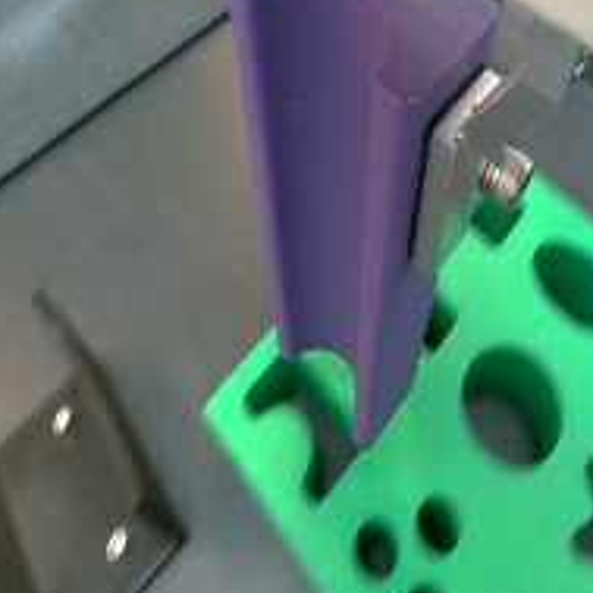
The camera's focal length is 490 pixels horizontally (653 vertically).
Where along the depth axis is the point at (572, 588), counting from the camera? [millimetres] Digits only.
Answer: 221
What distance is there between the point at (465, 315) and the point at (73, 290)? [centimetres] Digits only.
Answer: 28.3
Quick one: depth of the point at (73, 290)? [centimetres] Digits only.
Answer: 37.7
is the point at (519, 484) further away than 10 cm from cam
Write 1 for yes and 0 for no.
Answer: 1
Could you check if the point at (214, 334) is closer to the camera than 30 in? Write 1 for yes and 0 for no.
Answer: 1
